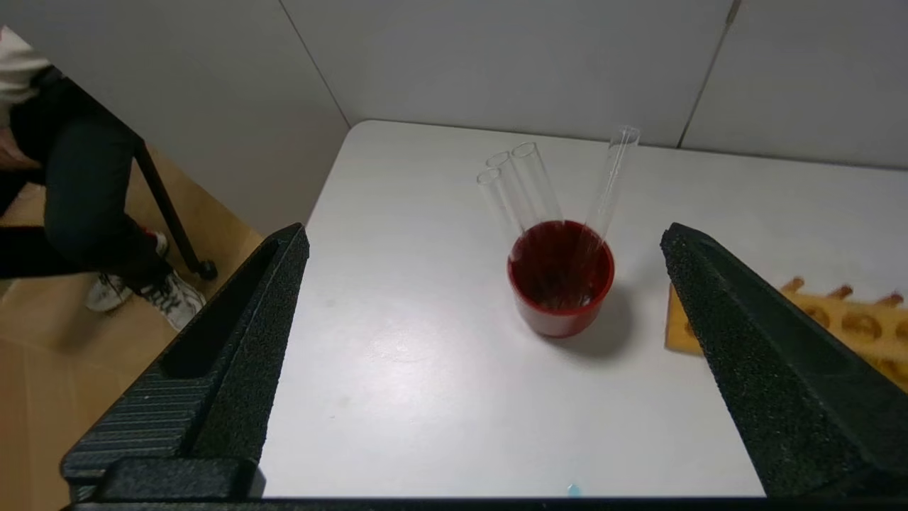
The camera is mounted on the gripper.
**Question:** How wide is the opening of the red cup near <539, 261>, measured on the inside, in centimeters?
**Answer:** 7.3

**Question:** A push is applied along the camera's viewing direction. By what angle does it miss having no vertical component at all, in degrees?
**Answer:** 63

